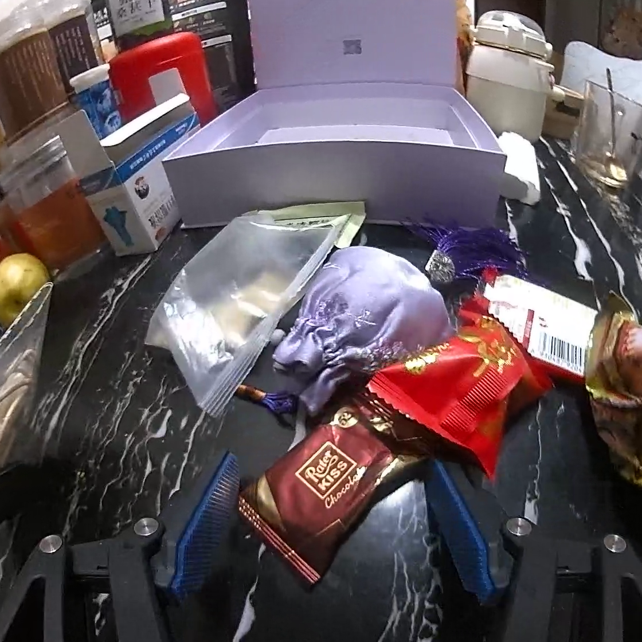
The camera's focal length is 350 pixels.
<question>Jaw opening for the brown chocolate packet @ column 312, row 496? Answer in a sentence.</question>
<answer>Edge to edge, the brown chocolate packet @ column 312, row 496 spans 0.033 meters.</answer>
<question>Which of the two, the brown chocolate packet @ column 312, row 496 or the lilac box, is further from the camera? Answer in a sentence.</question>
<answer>In terms of distance to the camera, between the brown chocolate packet @ column 312, row 496 and the lilac box the larger belongs to the lilac box.</answer>
